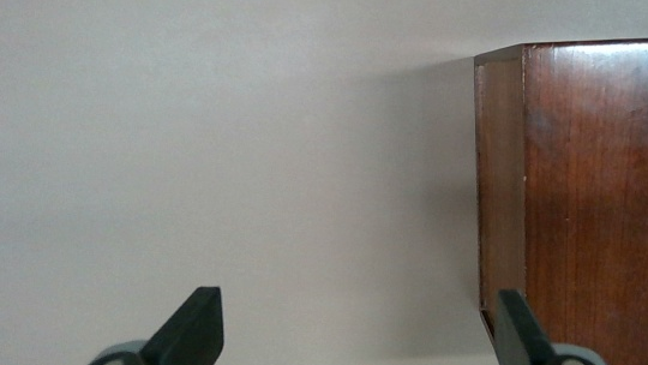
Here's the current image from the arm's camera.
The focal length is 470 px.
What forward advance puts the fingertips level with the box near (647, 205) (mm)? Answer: Still 238 mm.
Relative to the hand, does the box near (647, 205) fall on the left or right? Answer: Right, judging by the image.
